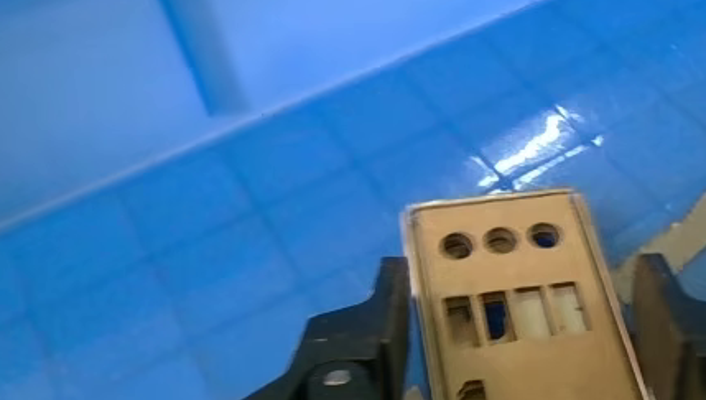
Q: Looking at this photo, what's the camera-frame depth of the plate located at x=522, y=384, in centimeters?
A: Close to 16.5 cm.
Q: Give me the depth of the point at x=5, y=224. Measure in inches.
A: Around 9.9 in.
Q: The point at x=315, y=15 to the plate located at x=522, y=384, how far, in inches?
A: Best guess: 5.7 in.
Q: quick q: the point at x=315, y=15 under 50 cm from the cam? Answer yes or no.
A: yes
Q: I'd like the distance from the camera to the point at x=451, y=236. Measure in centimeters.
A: 19.9 cm, roughly.
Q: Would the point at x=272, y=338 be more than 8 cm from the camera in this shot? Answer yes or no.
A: yes
